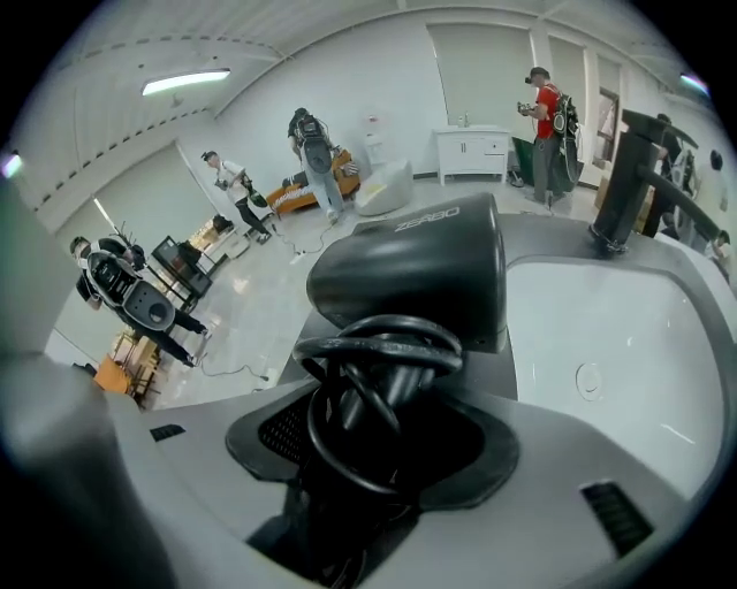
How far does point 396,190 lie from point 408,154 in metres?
1.269

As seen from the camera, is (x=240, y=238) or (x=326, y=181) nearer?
(x=326, y=181)

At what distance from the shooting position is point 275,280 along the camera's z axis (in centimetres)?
179.9

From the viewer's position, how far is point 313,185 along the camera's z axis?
191.1cm

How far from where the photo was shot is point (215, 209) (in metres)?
2.666

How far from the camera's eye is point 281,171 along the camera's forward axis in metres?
2.881

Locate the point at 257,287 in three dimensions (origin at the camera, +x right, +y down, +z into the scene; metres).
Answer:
(-1.319, -0.120, 1.843)

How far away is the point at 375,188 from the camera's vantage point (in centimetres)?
186.8

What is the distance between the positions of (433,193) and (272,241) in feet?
8.423

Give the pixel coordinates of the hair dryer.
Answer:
[426, 270]

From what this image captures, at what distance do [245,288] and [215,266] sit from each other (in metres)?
1.603

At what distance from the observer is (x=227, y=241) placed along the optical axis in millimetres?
2478

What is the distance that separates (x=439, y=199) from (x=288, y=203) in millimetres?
2651

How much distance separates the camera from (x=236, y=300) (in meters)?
1.811

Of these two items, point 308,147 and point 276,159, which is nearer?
point 308,147

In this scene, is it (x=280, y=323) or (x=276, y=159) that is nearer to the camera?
(x=280, y=323)

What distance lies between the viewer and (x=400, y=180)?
173.4 centimetres

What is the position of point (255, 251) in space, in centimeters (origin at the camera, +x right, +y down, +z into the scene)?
(-191.6, -77.1, 256.5)
